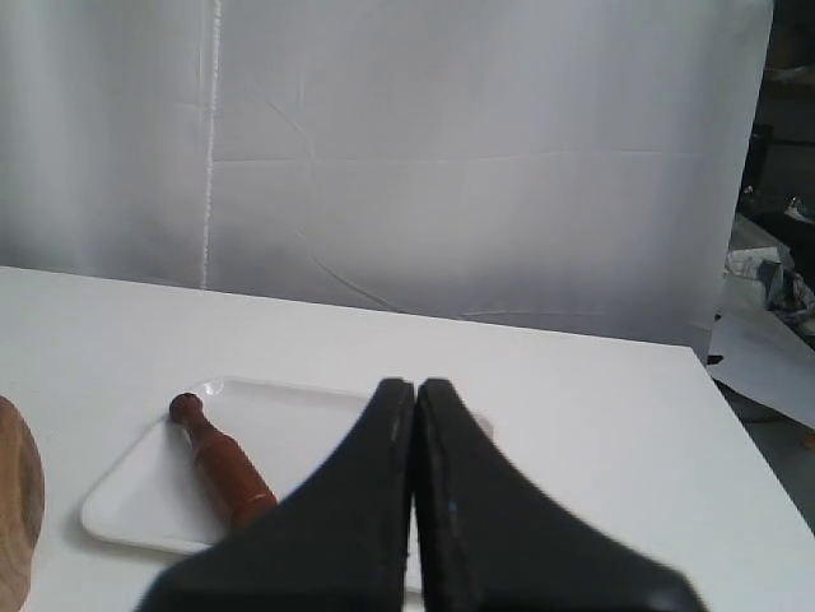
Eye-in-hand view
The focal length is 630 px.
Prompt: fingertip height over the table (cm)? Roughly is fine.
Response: about 22 cm

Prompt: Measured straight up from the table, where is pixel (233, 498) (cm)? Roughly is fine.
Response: about 2 cm

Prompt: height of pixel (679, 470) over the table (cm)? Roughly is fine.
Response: about 0 cm

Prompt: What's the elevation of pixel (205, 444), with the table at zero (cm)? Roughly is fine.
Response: about 2 cm

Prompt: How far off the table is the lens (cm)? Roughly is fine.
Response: about 30 cm

